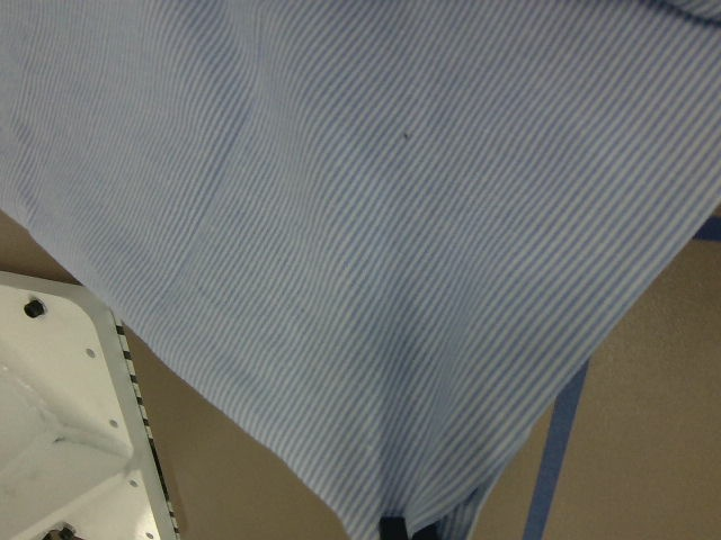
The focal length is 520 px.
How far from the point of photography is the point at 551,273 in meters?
0.167

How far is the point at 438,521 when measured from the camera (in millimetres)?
158

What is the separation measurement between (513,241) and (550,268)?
0.051 feet

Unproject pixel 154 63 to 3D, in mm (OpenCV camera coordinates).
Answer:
(-86, -86, 217)

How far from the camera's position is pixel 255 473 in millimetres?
339

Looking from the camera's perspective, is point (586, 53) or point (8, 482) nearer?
point (586, 53)

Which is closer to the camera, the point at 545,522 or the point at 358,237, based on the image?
the point at 358,237

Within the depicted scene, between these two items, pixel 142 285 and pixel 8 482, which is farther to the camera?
pixel 8 482

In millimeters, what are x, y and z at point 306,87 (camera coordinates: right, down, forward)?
(-20, -67, 192)

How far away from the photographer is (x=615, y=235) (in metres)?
0.164

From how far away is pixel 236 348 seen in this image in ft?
0.700

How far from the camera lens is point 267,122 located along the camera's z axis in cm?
20.7

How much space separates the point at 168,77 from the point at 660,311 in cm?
22.3

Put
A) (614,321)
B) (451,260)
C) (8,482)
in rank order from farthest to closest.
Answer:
1. (8,482)
2. (451,260)
3. (614,321)

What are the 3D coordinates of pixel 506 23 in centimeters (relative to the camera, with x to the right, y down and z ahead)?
(4.9, -8.4, 17.7)

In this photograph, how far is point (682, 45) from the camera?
0.161 m

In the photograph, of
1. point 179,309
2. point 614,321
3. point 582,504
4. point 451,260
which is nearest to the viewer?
point 614,321

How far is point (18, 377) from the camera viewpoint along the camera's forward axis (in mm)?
350

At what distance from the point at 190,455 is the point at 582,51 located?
1.077 feet

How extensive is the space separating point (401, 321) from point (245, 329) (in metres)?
0.068

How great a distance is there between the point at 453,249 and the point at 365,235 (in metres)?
0.032

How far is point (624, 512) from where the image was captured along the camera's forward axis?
0.859ft

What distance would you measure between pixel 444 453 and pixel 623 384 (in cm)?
11.2
